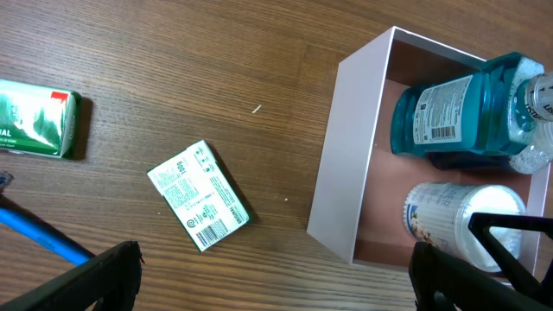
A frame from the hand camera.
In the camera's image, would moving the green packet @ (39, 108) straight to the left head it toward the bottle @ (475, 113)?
no
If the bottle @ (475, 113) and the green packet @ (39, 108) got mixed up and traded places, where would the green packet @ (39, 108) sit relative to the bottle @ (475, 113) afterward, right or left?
right
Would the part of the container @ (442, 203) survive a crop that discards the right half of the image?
no
